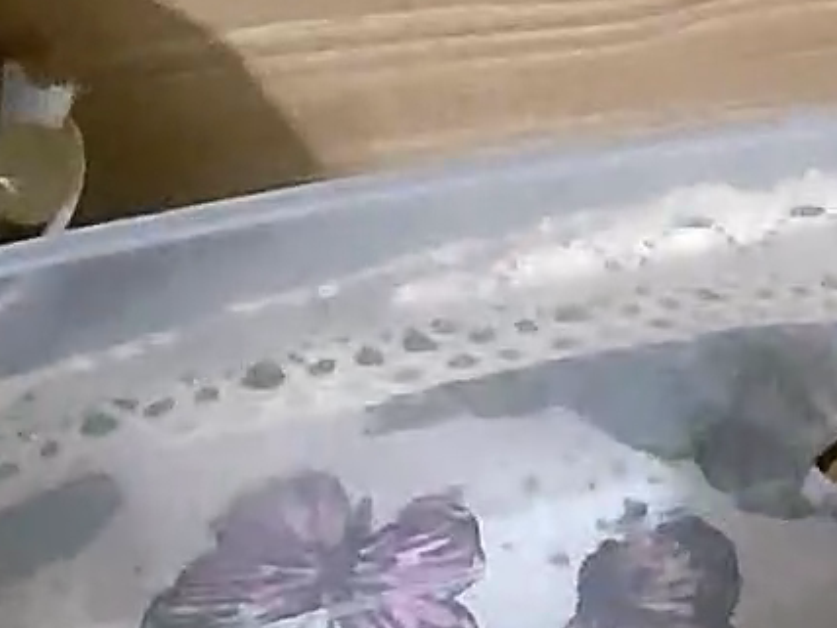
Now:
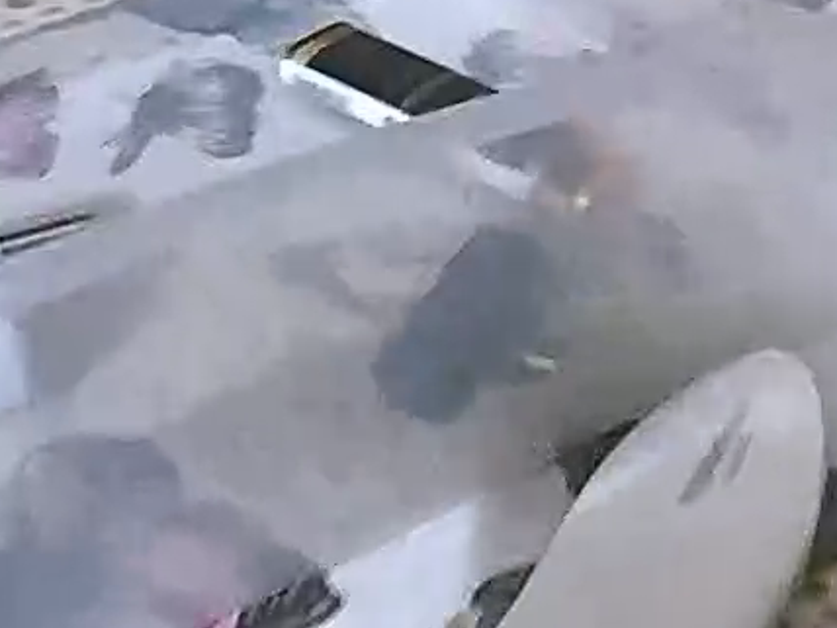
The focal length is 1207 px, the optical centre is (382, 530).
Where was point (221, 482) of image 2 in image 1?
out of view
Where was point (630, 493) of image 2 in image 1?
out of view
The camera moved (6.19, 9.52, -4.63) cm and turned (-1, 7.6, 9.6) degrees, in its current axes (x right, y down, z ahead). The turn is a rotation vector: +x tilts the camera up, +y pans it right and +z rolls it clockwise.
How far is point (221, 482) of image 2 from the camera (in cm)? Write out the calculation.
Match in image 1: out of view, so can't triangulate
Estimated depth: about 14.6 cm
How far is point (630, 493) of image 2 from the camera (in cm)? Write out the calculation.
Match in image 1: out of view, so can't triangulate
Estimated depth: about 16.5 cm
